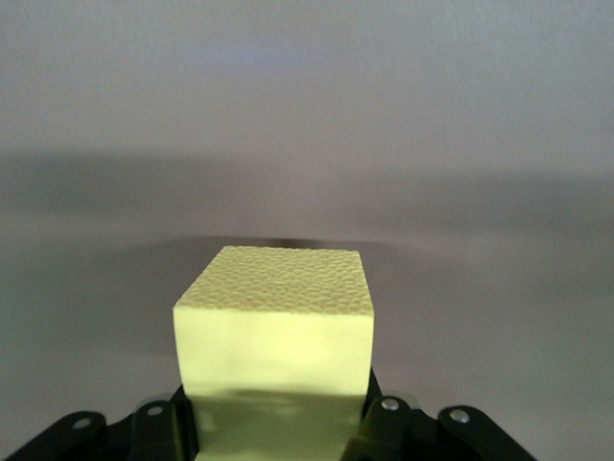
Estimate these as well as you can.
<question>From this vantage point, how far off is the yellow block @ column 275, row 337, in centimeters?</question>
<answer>11 centimeters, roughly.</answer>
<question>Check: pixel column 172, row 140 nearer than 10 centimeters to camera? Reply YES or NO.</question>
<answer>NO</answer>
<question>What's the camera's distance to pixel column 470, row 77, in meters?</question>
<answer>Maybe 0.17 meters.</answer>
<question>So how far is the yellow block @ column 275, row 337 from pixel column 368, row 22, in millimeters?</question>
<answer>Approximately 141 millimeters.</answer>
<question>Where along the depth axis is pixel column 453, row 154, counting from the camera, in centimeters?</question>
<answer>Roughly 19 centimeters from the viewpoint.</answer>
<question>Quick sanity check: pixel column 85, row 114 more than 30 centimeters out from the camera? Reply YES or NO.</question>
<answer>NO</answer>
